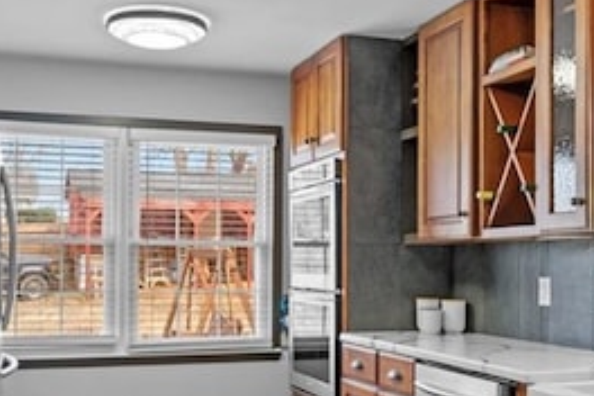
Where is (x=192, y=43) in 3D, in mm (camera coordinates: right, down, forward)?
(-540, -781, 4212)

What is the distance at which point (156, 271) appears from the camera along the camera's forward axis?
4.90m

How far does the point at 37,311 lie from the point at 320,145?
74.7 inches

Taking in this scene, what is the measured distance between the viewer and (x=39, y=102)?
15.5 feet

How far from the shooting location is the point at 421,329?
4.11m

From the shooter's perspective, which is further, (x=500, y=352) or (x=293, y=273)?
(x=293, y=273)

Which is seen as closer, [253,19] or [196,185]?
[253,19]

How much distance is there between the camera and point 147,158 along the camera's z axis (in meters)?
4.92

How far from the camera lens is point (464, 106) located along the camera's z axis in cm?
372

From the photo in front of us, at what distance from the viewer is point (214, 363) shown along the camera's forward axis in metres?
4.88

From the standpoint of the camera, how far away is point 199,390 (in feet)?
15.9

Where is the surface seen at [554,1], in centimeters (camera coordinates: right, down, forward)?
(96, -73, 316)

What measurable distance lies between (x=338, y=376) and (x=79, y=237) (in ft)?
5.78

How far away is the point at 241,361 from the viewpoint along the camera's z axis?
16.2 feet

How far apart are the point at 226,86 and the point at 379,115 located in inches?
46.4

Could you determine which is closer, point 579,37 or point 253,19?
point 579,37

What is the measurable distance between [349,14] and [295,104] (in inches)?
44.1

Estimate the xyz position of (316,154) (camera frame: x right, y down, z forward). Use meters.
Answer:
(0.10, -0.24, 4.62)

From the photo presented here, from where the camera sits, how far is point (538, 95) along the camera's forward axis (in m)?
3.24

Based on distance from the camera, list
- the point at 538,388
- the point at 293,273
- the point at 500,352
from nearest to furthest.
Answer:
the point at 538,388, the point at 500,352, the point at 293,273

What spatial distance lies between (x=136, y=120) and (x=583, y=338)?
283 centimetres

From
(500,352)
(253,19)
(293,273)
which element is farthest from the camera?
(293,273)

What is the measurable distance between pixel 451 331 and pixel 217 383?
1.57m
